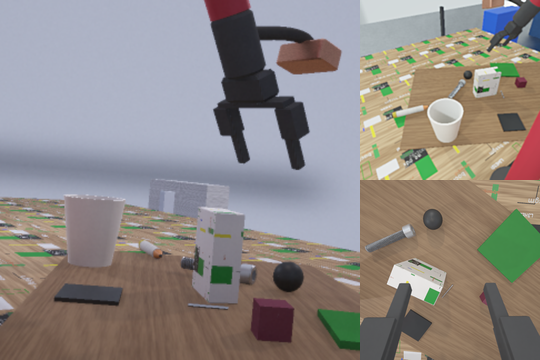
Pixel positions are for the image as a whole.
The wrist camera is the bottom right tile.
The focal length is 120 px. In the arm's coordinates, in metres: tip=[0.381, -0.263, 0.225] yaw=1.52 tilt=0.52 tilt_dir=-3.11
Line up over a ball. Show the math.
Ball: pixel (432, 219)
Spot straight below the gripper: (450, 263)
Error right in the image ≈ -0.031 m
Error up in the image ≈ 0.082 m
Image right, in the arm's axes = (cos(yaw), sin(yaw)) = (cos(1.52), sin(1.52)) = (0.051, 0.999)
Image up, in the arm's axes = (-sin(yaw), cos(yaw)) = (-0.999, 0.051)
Move = error right · image right + error up · image up = -0.031 · (0.051, 0.999) + 0.082 · (-0.999, 0.051) = (-0.083, -0.027) m
Target = tip + move = (0.381, -0.263) + (-0.083, -0.027) = (0.298, -0.290) m
Length of the move = √((-0.083)² + (-0.027)²) = 0.087 m
Lined up before moving (within 0.02 m)? 0.087 ≥ 0.02, so no
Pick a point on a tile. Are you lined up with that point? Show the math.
Tile: pixel (512, 246)
Spot straight below the gripper: (450, 263)
Error right in the image ≈ 0.125 m
Error up in the image ≈ 0.035 m
Image right, in the arm's axes = (cos(yaw), sin(yaw)) = (cos(1.52), sin(1.52)) = (0.051, 0.999)
Image up, in the arm's axes = (-sin(yaw), cos(yaw)) = (-0.999, 0.051)
Move = error right · image right + error up · image up = 0.125 · (0.051, 0.999) + 0.035 · (-0.999, 0.051) = (-0.029, 0.127) m
Target = tip + move = (0.381, -0.263) + (-0.029, 0.127) = (0.352, -0.136) m
Length of the move = √((-0.029)² + 0.127²) = 0.130 m
Lined up (within 0.02 m)? 0.130 ≥ 0.02, so no
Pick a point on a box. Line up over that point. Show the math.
Box: pixel (419, 279)
Spot straight below the gripper: (450, 263)
Error right in the image ≈ -0.043 m
Error up in the image ≈ -0.009 m
Image right, in the arm's axes = (cos(yaw), sin(yaw)) = (cos(1.52), sin(1.52)) = (0.051, 0.999)
Image up, in the arm's axes = (-sin(yaw), cos(yaw)) = (-0.999, 0.051)
Move = error right · image right + error up · image up = -0.043 · (0.051, 0.999) + (-0.009) · (-0.999, 0.051) = (0.007, -0.043) m
Target = tip + move = (0.381, -0.263) + (0.007, -0.043) = (0.388, -0.306) m
Length of the move = √(0.007² + (-0.043)²) = 0.044 m
Lined up before moving (within 0.02 m)? 0.044 ≥ 0.02, so no
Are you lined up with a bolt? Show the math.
Bolt: pixel (392, 238)
Spot straight below the gripper: (450, 263)
Error right in the image ≈ -0.114 m
Error up in the image ≈ 0.049 m
Image right, in the arm's axes = (cos(yaw), sin(yaw)) = (cos(1.52), sin(1.52)) = (0.051, 0.999)
Image up, in the arm's axes = (-sin(yaw), cos(yaw)) = (-0.999, 0.051)
Move = error right · image right + error up · image up = -0.114 · (0.051, 0.999) + 0.049 · (-0.999, 0.051) = (-0.055, -0.111) m
Target = tip + move = (0.381, -0.263) + (-0.055, -0.111) = (0.326, -0.374) m
Length of the move = √((-0.055)² + (-0.111)²) = 0.124 m
Lined up (within 0.02 m)? 0.124 ≥ 0.02, so no
